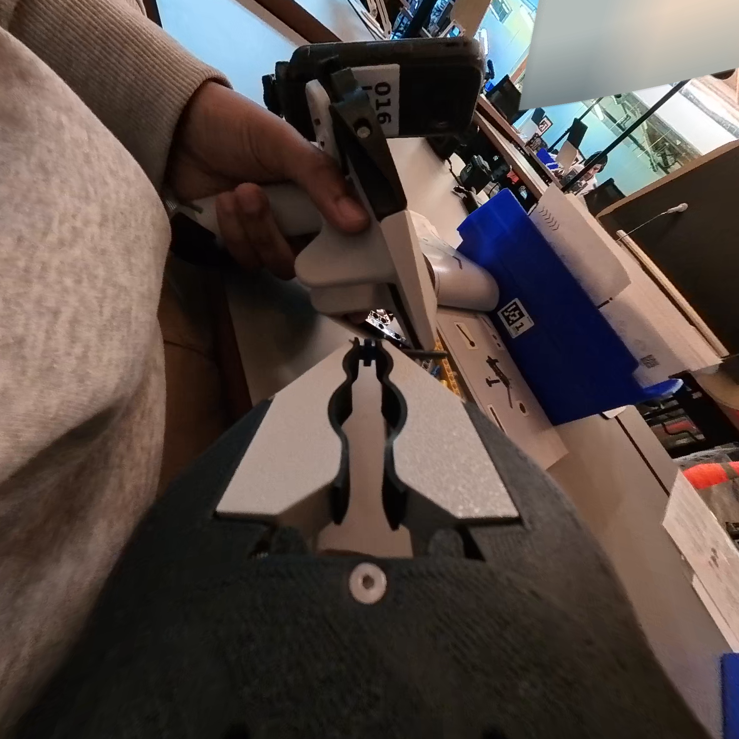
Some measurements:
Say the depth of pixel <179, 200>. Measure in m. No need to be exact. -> 0.17 meters.
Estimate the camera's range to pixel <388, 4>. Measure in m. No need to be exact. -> 3.31 meters.
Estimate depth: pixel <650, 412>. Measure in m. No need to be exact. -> 3.31 meters.
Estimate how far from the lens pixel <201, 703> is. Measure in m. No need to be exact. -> 0.04 meters.
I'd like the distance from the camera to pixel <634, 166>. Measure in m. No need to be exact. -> 4.55 meters.
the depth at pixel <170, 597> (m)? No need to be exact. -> 0.05 meters.
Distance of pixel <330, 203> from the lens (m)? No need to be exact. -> 0.14 meters.
